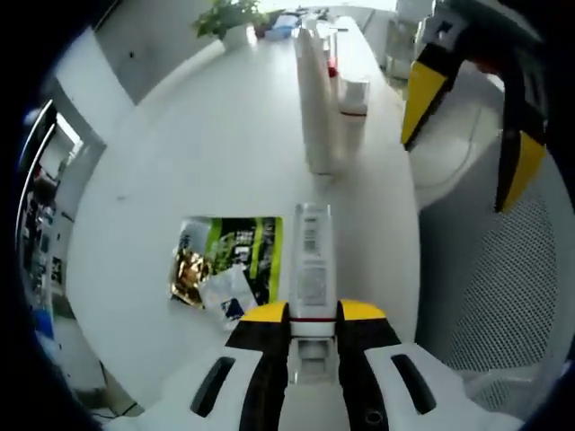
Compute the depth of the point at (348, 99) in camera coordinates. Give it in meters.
Close to 0.145 meters.
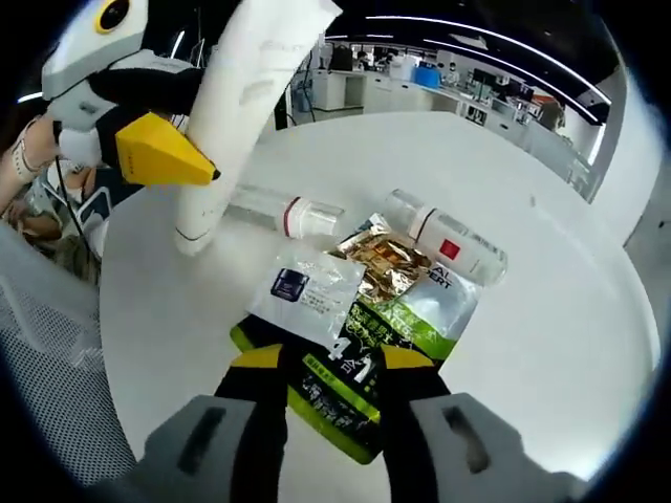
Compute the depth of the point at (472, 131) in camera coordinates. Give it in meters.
Close to 0.530 meters.
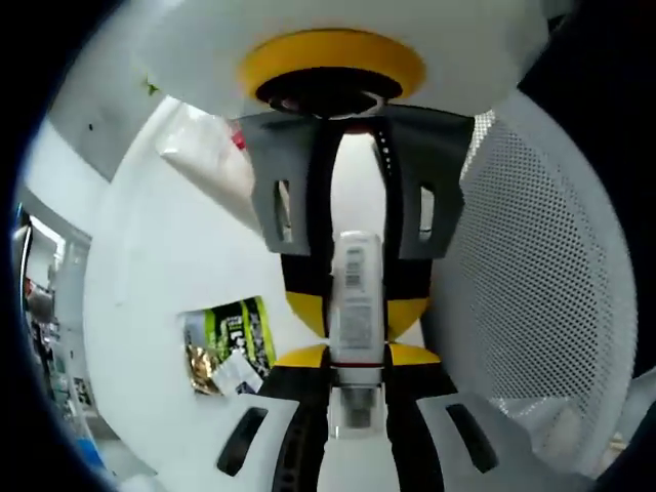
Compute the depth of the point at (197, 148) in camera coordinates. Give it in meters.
Close to 0.087 meters.
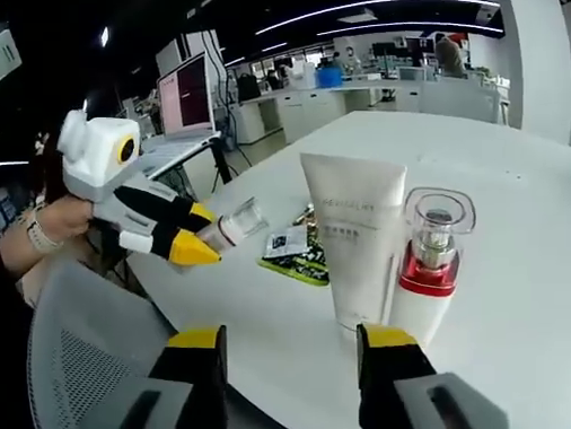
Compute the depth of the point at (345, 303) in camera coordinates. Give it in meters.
Close to 0.173 meters.
